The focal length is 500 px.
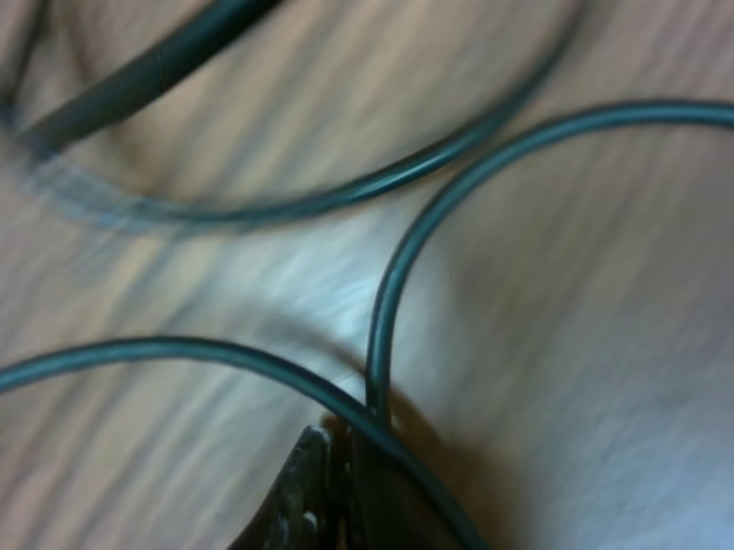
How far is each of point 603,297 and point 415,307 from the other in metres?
0.033

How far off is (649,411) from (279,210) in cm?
7.6

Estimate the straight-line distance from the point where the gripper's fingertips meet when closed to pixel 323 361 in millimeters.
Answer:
18

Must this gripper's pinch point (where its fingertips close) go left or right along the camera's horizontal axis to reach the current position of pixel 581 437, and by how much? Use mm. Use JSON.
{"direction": "right", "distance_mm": 42}

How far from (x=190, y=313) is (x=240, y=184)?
0.028 metres

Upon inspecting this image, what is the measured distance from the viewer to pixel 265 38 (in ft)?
0.319

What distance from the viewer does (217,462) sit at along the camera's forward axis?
0.323ft

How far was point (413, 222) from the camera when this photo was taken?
0.093m

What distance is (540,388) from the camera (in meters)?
0.089

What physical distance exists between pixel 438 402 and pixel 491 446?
12mm

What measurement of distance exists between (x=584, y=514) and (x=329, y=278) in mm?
62

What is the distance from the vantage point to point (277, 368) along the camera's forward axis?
0.095m

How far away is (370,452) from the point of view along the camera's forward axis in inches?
3.20

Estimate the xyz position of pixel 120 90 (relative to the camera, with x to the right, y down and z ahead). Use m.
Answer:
(-0.052, -0.039, 0.102)

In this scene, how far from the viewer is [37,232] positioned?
10.5cm

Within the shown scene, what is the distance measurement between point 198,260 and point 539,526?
0.081 m

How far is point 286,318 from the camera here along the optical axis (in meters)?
0.096

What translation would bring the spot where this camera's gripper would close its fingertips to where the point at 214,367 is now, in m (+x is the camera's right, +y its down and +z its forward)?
(-0.027, -0.016, 0.003)

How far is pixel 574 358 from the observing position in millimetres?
89

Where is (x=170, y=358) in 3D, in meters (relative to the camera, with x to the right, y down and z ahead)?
(-0.040, 0.017, 0.100)

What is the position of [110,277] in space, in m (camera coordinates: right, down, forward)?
(-0.054, 0.000, 0.102)
